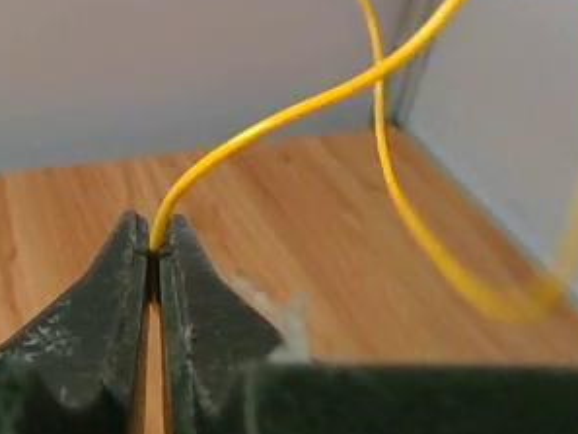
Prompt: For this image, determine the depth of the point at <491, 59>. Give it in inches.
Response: 30.6 in

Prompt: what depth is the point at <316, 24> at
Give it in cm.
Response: 79.9 cm

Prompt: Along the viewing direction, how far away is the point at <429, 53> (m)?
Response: 0.858 m

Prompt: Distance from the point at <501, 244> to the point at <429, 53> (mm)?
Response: 236 mm

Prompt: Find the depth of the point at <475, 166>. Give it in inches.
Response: 32.3 in

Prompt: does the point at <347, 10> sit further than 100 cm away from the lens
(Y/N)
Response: N

